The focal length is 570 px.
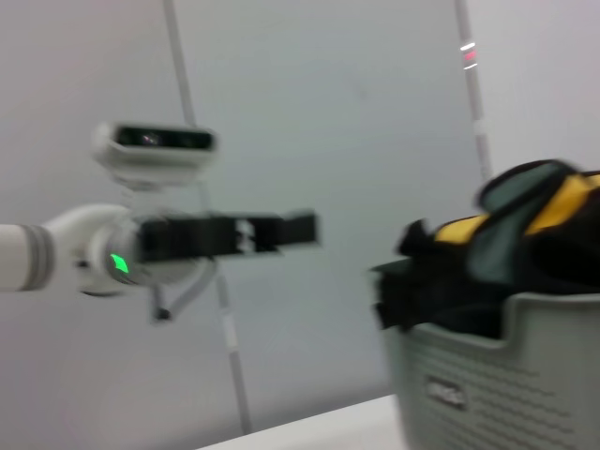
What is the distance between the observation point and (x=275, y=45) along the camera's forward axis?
0.75 metres

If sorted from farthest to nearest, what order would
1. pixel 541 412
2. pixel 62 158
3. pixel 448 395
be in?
pixel 62 158 > pixel 448 395 > pixel 541 412

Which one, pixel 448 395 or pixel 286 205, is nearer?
pixel 448 395

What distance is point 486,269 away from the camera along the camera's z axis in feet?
1.42

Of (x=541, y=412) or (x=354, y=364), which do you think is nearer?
(x=541, y=412)

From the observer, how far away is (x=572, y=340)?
0.32 metres

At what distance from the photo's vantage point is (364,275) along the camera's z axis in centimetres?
78.5

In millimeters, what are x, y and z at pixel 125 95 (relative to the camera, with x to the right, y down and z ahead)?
(-224, -163, 707)

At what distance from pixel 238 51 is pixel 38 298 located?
0.40 m

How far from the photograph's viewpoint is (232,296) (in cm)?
75.0

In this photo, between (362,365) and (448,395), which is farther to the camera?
(362,365)

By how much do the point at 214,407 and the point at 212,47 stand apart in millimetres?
467

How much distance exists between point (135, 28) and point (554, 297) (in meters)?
0.60

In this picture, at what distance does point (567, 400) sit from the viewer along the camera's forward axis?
1.109 feet

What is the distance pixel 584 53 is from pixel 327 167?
0.33 metres

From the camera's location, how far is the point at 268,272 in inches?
29.82

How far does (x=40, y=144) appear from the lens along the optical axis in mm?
689

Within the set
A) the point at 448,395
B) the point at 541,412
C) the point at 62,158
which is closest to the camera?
the point at 541,412

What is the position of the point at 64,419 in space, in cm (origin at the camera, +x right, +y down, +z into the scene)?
(-29.8, 23.7, 70.6)

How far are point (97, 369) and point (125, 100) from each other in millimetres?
336

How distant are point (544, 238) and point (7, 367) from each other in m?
0.63

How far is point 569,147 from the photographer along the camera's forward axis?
66.3 centimetres

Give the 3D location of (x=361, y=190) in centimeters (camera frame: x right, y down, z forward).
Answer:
(7.5, -5.0, 77.8)
